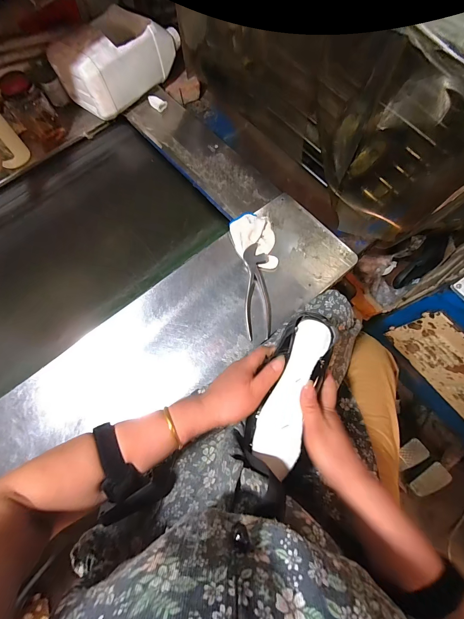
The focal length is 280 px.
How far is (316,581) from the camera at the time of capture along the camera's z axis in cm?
19.3

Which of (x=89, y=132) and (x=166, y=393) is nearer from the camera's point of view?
(x=166, y=393)

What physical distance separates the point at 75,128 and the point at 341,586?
0.979m

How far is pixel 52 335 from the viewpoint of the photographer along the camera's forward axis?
1.910ft

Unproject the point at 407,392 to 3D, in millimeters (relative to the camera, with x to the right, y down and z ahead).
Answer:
(739, 349, 1184)

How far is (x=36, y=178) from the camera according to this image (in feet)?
2.270

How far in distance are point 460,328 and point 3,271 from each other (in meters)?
1.117

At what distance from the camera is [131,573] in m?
0.195

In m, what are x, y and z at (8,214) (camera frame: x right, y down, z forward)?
(-0.536, -0.229, 0.658)

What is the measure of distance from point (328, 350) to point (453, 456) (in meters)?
1.162

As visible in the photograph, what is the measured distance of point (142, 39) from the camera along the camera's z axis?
64.6cm

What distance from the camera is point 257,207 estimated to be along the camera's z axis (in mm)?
612

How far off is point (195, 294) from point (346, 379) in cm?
32.3

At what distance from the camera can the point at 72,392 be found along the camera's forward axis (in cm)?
49.5

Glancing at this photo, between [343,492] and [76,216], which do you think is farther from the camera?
[76,216]

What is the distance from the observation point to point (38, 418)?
0.486 metres

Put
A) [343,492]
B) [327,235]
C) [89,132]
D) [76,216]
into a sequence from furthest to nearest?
1. [89,132]
2. [76,216]
3. [327,235]
4. [343,492]

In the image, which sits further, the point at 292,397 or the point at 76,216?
the point at 76,216

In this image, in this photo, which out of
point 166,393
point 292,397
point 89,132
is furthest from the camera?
point 89,132

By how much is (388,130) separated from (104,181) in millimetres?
722

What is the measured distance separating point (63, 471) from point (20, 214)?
637mm

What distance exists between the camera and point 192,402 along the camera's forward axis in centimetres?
35.5

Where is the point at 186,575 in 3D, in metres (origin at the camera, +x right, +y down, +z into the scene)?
(-0.030, 0.176, 0.187)
